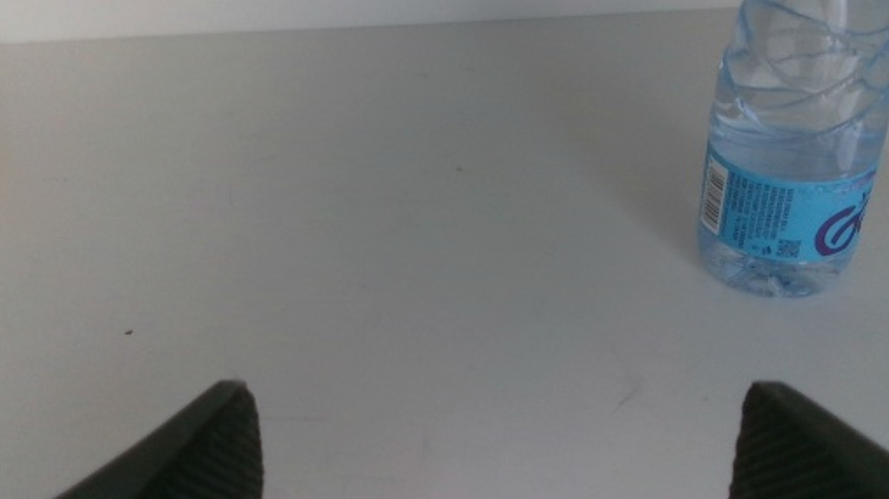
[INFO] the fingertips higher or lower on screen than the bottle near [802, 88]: lower
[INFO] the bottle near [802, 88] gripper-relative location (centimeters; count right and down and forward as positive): [11.6, -1.7, 18.4]
